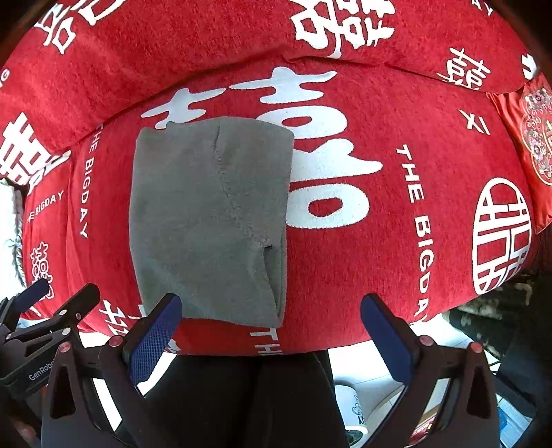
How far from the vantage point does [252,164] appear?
0.844 feet

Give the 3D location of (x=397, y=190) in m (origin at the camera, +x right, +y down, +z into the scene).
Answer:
(0.197, -0.069, 0.286)

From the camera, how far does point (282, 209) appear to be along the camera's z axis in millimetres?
254

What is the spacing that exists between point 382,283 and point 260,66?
0.437 meters

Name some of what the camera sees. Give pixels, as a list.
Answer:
- white mug [355,410]
- red patterned cushion [531,145]

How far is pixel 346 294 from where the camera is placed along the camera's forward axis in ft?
0.943

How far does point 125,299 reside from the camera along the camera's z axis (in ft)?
1.049

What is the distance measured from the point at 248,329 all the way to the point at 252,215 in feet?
0.600

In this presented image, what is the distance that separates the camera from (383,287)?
28.4 cm

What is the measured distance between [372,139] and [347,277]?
222 millimetres

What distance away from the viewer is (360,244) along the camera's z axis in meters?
0.285

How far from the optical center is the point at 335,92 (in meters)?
0.299

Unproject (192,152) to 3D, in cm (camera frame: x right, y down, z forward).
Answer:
(-10.8, -11.2, 26.3)

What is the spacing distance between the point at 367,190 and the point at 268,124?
17.1 centimetres

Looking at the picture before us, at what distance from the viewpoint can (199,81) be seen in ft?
1.063
